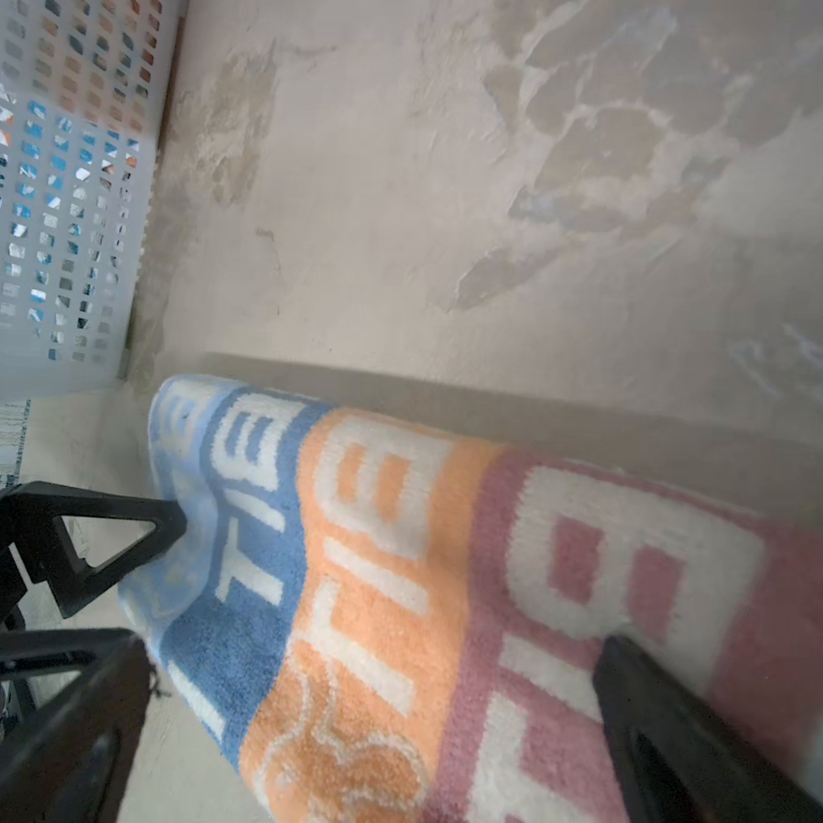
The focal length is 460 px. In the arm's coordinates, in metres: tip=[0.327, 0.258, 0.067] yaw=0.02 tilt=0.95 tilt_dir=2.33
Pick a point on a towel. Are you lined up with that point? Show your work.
Towel: at (388, 595)
Where the gripper would land, going straight down: (455, 636)
Offset right in the image ≈ -0.022 m
Offset up in the image ≈ 0.006 m
Image right, in the arm's axes = (cos(yaw), sin(yaw)) = (cos(0.02), sin(0.02)) = (1.000, 0.020)
Image up, in the arm's axes = (-sin(yaw), cos(yaw)) = (-0.020, 1.000)
Move = offset right × image right + offset up × image up = -0.022 × (1.000, 0.020) + 0.006 × (-0.020, 1.000) = (-0.022, 0.006) m
Goal = tip + move = (0.327, 0.258) + (-0.022, 0.006) = (0.305, 0.264) m
Distance to move = √((-0.022)² + 0.006²) = 0.023 m
Lined up (within 0.02 m)? 0.023 ≥ 0.02, so no
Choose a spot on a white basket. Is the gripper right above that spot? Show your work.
White basket: at (54, 90)
Where the gripper would land, going straight down: (455, 636)
Offset right in the image ≈ -0.214 m
Offset up in the image ≈ 0.243 m
Image right, in the arm's axes = (cos(yaw), sin(yaw)) = (cos(0.02), sin(0.02)) = (1.000, 0.020)
Image up, in the arm's axes = (-sin(yaw), cos(yaw)) = (-0.020, 1.000)
Move = offset right × image right + offset up × image up = -0.214 × (1.000, 0.020) + 0.243 × (-0.020, 1.000) = (-0.219, 0.239) m
Goal = tip + move = (0.327, 0.258) + (-0.219, 0.239) = (0.108, 0.497) m
Distance to move = √((-0.219)² + 0.239²) = 0.324 m
Lined up (within 0.02 m)? 0.324 ≥ 0.02, so no
